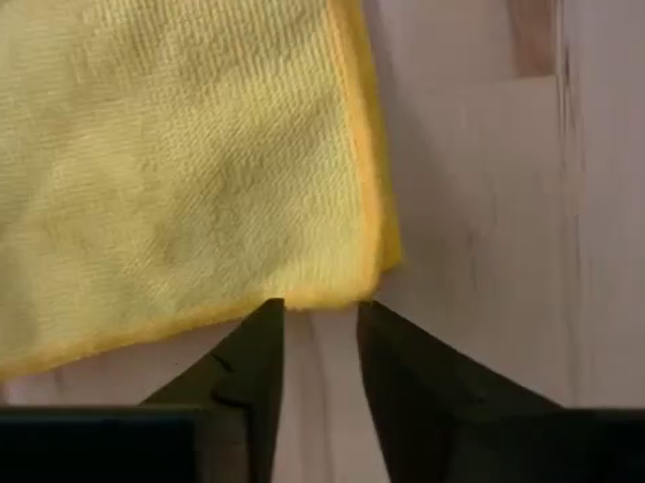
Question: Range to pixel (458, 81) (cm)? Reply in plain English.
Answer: Seen from the camera, pixel (458, 81) lies at a depth of 12.9 cm.

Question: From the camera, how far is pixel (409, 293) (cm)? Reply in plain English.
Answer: The camera is separated from pixel (409, 293) by 13.3 cm.

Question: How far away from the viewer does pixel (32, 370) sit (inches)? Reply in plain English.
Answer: Looking through the camera, pixel (32, 370) is about 4.7 in away.

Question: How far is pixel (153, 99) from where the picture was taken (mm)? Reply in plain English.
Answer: The estimated depth of pixel (153, 99) from the camera is 114 mm.

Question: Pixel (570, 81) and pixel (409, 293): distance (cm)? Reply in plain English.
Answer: A straight line from pixel (570, 81) to pixel (409, 293) would be 7.8 cm long.

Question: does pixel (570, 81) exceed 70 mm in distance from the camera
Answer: yes

